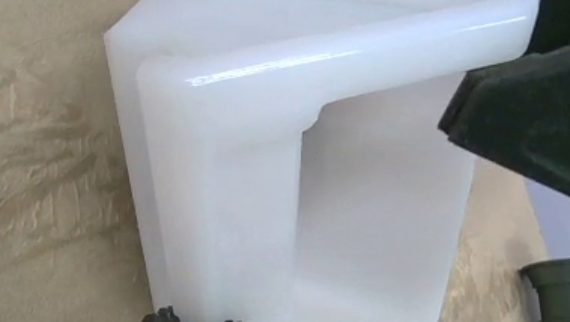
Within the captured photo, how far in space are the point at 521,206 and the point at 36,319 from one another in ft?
1.352

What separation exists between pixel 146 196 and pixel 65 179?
65mm

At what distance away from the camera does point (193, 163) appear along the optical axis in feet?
0.370

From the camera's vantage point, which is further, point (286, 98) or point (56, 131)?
point (56, 131)

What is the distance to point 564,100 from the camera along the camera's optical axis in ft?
0.368

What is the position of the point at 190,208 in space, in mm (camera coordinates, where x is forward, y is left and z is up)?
(119, 18, -9)

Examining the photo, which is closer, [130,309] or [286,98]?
[286,98]

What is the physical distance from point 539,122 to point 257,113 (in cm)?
4.8

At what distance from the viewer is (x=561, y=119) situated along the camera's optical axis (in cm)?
11.4

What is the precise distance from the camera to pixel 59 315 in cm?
16.8

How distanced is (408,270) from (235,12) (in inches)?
4.32

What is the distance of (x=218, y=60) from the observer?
0.351ft

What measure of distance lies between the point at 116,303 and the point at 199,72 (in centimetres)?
10.3

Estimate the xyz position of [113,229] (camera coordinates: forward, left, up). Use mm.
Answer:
(191, 52, -21)

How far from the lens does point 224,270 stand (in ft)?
0.421

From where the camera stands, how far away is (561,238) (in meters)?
0.567

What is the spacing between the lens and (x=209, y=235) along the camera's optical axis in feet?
0.400

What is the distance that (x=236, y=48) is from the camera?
4.30 inches

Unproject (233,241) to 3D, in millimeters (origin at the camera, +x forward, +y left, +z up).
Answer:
(126, 10, -16)

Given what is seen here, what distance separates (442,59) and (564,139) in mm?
25
